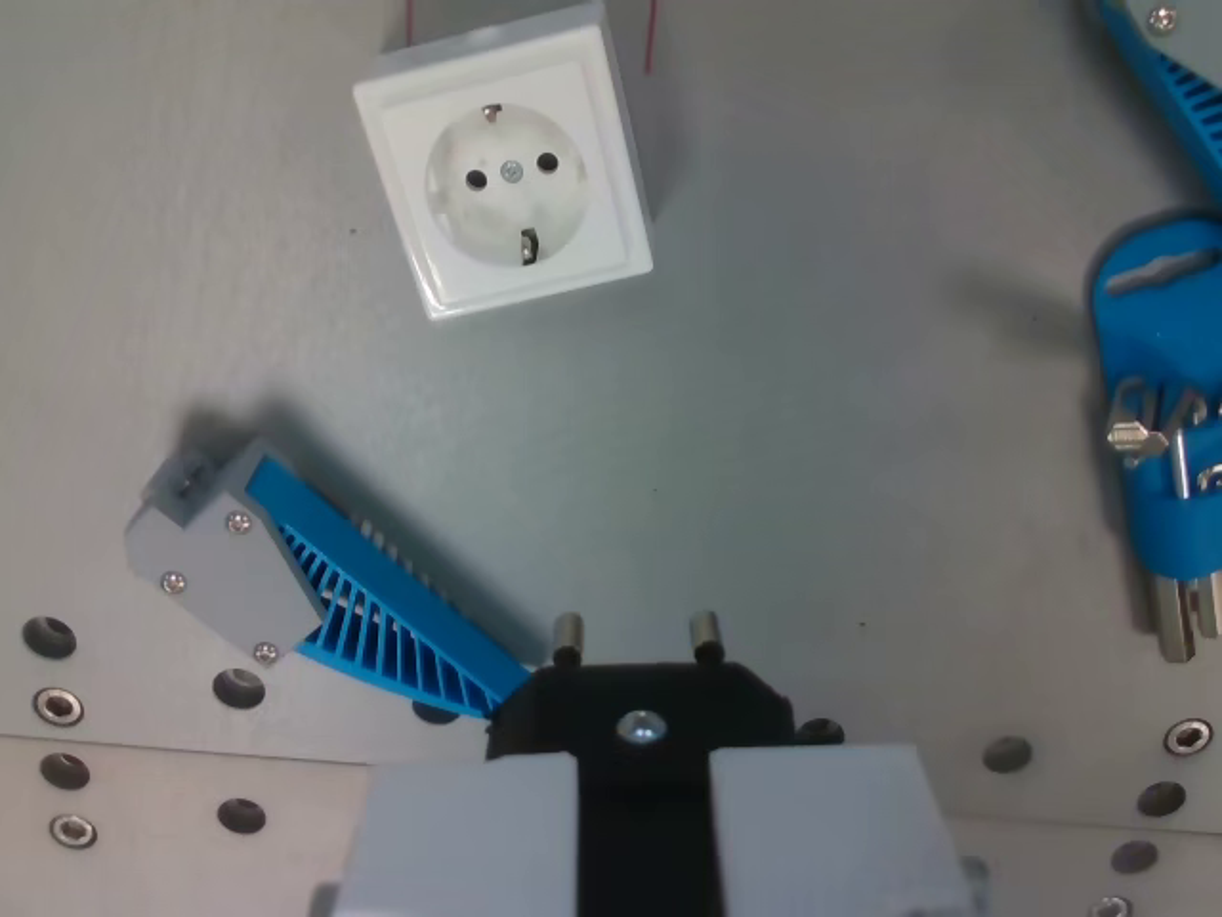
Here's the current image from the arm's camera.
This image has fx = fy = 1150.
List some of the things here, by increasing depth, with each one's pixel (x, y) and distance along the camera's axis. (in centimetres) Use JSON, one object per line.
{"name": "white power socket", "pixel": [508, 167], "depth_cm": 29.8}
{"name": "blue hex key set", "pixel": [1156, 295], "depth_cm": 34.7}

